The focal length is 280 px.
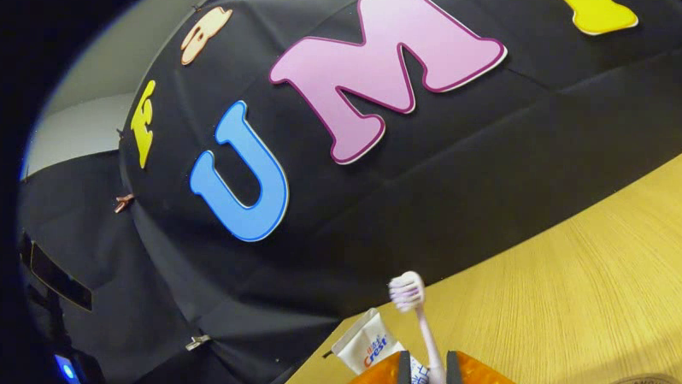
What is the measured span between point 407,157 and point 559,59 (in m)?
0.334

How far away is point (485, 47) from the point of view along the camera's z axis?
1.127ft

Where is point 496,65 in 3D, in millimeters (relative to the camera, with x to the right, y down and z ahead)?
(224, -244, 345)

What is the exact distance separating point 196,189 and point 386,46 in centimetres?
62.9

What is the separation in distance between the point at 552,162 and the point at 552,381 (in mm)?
378

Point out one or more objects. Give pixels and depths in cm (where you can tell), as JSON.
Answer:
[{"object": "desktop", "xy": [635, 278], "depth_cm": 12.5}, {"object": "toothpaste", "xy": [370, 344]}, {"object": "toothbrush", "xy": [408, 293], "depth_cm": 13.9}]

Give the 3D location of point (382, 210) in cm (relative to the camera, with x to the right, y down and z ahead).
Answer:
(7.7, 4.0, 50.8)

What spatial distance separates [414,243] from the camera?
1.654ft

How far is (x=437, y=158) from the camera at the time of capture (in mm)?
435

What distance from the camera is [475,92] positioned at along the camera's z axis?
37.5 cm

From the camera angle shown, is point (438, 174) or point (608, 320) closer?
point (608, 320)

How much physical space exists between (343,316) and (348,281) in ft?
0.473

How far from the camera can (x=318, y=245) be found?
1.971 feet

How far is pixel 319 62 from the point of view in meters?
0.473

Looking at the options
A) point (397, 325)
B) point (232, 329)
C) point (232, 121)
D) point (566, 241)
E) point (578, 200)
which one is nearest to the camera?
point (566, 241)

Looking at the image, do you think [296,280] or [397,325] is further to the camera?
[296,280]

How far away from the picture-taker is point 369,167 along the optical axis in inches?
19.34

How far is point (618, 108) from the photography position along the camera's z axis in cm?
25.6
